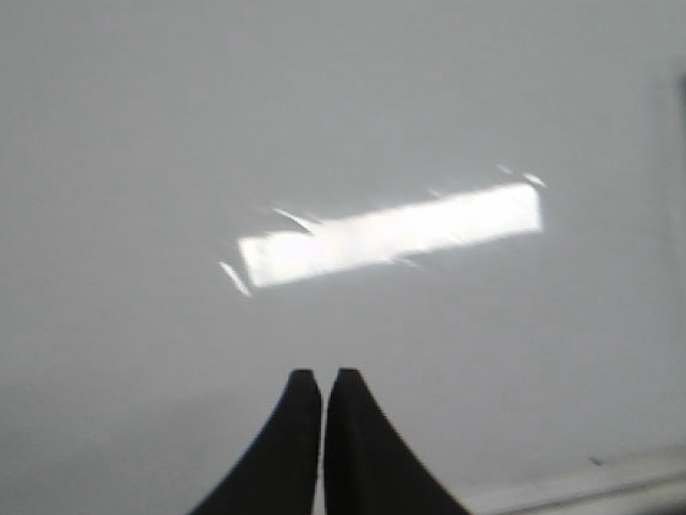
Could you check which is nearer to the camera, pixel column 308, row 502 or pixel column 496, row 109? Answer: pixel column 308, row 502
How far into the scene is pixel column 405, row 54, counting from the camera? No need to be exact. Answer: 11 inches
So how far away from us is pixel column 175, row 453 in this picture? No need to be exact. Answer: 7 inches
Need depth of pixel column 67, row 31 from the camera. No need to be exact. Answer: 10 inches
From the camera, how far is pixel column 198, row 455? No need to be exact. Answer: 7 inches
What's the distance from my viewpoint to pixel column 93, row 500? No need to be exact. Answer: 7 inches
